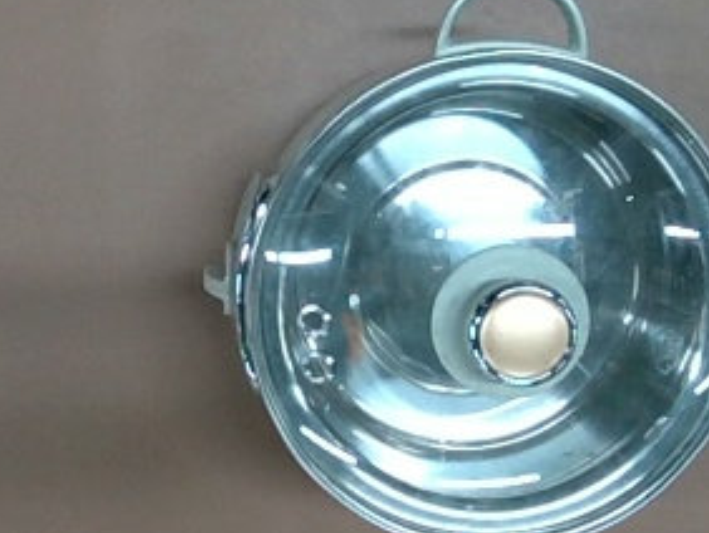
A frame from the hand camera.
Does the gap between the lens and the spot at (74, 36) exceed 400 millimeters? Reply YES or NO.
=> YES
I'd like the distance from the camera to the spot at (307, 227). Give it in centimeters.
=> 48.4 centimeters
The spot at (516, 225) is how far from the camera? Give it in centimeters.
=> 55.7 centimeters
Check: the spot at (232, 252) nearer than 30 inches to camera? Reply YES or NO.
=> YES
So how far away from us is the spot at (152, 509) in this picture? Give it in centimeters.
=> 60.2 centimeters
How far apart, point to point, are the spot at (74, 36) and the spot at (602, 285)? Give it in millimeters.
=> 335 millimeters
